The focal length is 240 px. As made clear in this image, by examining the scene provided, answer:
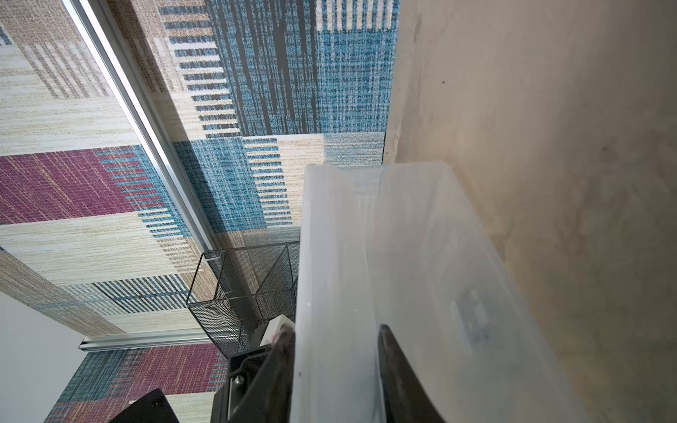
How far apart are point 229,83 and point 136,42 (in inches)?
5.07

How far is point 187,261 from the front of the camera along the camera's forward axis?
2.052 feet

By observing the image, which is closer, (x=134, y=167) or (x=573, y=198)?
(x=573, y=198)

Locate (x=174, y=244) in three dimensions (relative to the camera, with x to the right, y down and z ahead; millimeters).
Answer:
(-393, 79, 584)

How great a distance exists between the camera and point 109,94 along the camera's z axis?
38.0cm

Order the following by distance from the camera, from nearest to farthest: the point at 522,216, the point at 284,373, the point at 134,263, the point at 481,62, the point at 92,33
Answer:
the point at 284,373
the point at 522,216
the point at 481,62
the point at 92,33
the point at 134,263

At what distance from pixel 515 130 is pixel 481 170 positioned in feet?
0.117

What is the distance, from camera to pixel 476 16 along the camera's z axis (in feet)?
0.524

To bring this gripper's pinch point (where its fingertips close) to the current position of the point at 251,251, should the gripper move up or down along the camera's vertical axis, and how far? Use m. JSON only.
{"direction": "down", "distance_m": 0.053}

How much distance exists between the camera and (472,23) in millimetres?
165

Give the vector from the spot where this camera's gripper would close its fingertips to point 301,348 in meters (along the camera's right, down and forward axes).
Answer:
(-0.014, 0.002, 0.002)

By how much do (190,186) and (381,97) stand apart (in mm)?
400

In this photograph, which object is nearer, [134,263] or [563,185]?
[563,185]

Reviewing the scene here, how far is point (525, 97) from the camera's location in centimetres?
12.6

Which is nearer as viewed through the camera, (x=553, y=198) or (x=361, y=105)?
(x=553, y=198)

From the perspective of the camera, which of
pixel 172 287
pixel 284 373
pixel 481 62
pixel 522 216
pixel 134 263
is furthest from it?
pixel 172 287

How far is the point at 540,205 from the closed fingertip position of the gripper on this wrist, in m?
0.119

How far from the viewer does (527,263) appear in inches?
5.19

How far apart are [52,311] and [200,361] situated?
0.445 meters

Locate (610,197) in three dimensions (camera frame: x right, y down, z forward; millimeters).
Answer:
(106, -4, 91)

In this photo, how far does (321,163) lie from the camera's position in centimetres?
48.9

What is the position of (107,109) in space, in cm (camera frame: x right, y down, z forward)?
(-37.4, -15.4, 39.1)

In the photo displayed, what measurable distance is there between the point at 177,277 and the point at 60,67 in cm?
48.6

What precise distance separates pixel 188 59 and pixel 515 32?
0.419 meters

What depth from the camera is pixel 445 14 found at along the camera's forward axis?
0.198 m

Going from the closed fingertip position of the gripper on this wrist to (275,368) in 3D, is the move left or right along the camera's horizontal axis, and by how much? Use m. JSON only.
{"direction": "left", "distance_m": 0.019}

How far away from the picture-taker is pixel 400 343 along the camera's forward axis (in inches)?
6.42
